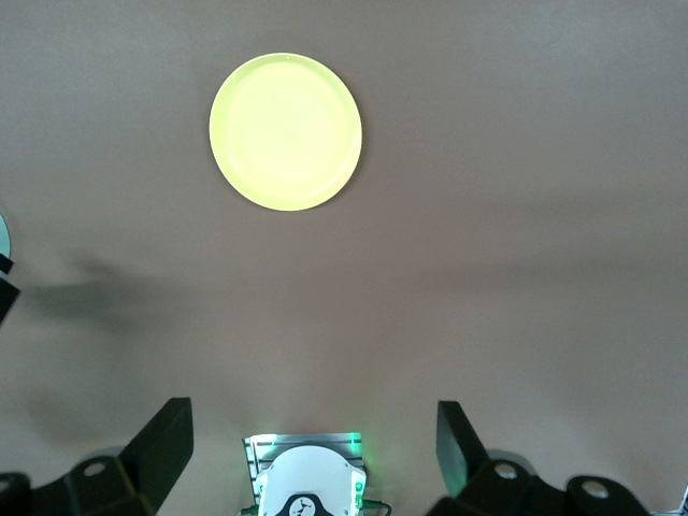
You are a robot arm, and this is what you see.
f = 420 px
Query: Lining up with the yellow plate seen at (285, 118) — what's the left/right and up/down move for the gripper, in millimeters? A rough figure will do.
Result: 61 mm to the left, then 191 mm up
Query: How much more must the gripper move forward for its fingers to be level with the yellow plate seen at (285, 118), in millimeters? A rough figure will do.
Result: 372 mm
